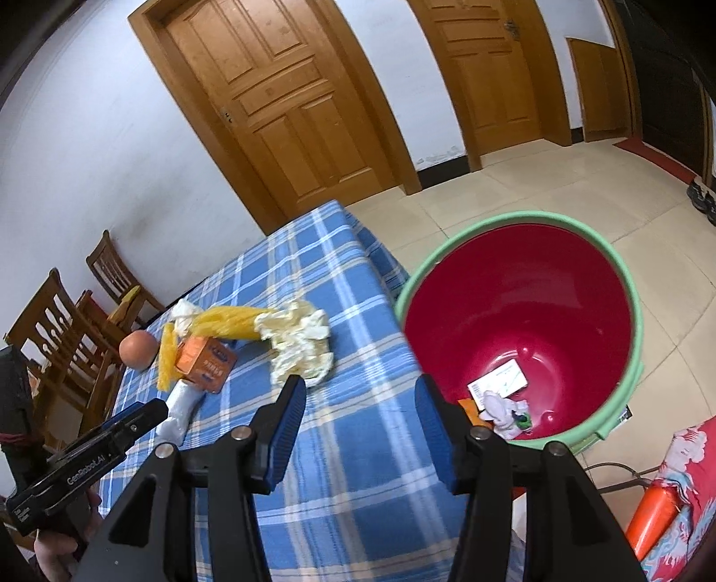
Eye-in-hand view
From the camera's point of view, how much farther is the surface at x=257, y=144 than the surface at x=293, y=519?
[A] 1227mm [B] 601mm
=> A
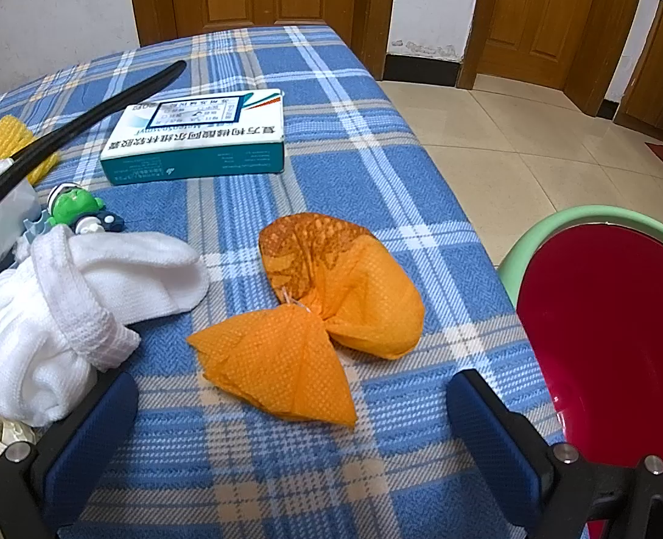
From the camera's point of view, how much farther is the surface at x=195, y=139 than the surface at x=73, y=498?
[A] 199mm [B] 102mm
=> B
